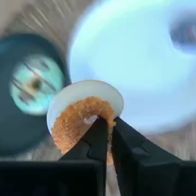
Operator: what's the in-plane offset to the mini orange donut at (79, 115) from the tool tip's line
Give it in centimetres. Round it. Say it as you would aloud.
Robot: left two centimetres and up one centimetre
